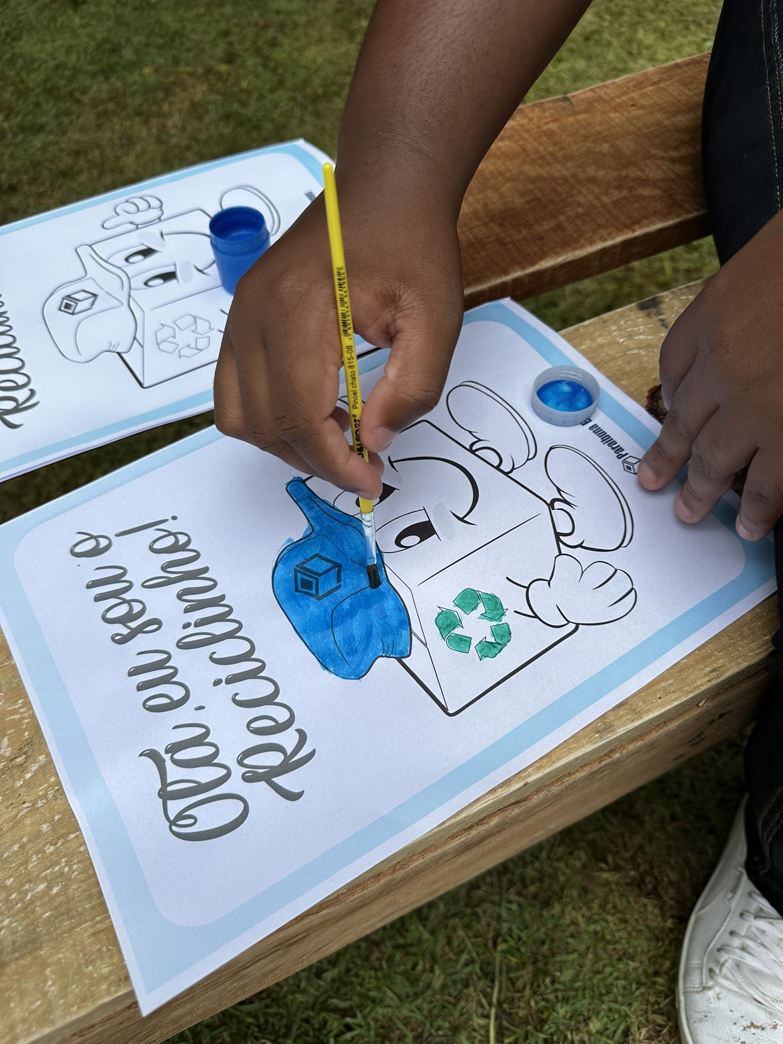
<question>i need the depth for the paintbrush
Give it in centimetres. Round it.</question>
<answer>Close to 43 centimetres.</answer>
